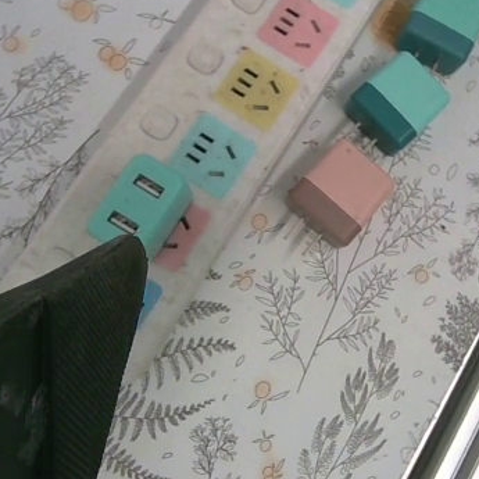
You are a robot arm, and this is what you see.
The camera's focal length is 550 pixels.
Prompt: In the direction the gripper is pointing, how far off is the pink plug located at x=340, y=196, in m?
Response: Approx. 0.095 m

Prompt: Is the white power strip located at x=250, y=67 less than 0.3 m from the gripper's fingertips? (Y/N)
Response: Y

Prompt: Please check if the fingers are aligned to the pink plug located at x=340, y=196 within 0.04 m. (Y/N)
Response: N

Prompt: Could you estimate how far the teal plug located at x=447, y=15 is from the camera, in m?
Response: Approx. 0.311 m

